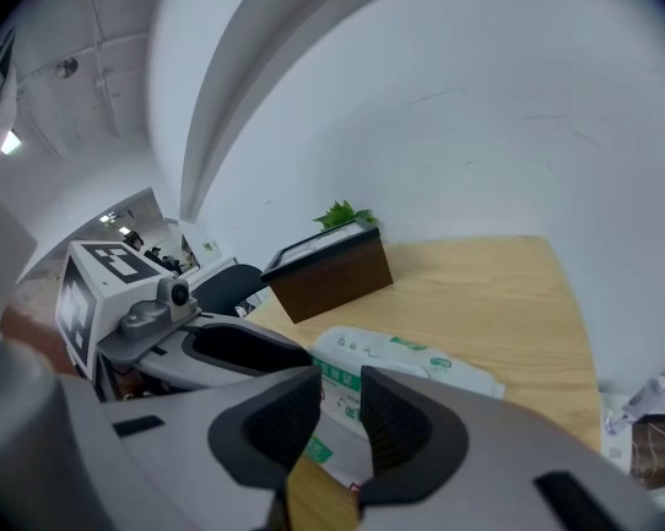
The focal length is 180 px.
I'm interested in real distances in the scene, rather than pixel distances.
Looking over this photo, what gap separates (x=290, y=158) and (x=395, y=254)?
497 mm

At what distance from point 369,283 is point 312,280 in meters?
0.10

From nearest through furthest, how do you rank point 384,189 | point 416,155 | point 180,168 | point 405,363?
1. point 405,363
2. point 416,155
3. point 384,189
4. point 180,168

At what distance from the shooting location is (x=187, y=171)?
3.561 ft

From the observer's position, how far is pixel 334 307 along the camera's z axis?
33.3cm

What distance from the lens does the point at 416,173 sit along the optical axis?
0.38 metres

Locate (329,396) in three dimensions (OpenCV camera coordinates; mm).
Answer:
(-3, 116, 142)

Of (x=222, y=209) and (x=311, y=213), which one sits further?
(x=222, y=209)

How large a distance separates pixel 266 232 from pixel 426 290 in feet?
2.97

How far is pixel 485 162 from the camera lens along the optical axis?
10.75 inches

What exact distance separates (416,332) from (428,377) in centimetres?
10.5

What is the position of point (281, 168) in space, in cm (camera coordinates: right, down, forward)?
(-19.6, -37.2, 65.9)

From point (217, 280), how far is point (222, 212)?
715 mm

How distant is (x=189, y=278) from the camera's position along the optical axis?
4.843 feet

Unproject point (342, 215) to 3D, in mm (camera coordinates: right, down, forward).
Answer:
(31, -150, 544)

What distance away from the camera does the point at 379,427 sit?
3.03 inches

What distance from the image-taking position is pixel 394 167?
40.6 cm

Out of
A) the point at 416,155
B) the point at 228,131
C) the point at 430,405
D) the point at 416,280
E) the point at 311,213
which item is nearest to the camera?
the point at 430,405

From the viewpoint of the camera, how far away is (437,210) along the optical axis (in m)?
0.39

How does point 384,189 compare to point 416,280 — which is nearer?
point 416,280

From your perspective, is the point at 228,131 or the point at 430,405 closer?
the point at 430,405

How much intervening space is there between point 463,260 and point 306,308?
304 mm

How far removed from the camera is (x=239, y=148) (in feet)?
2.52
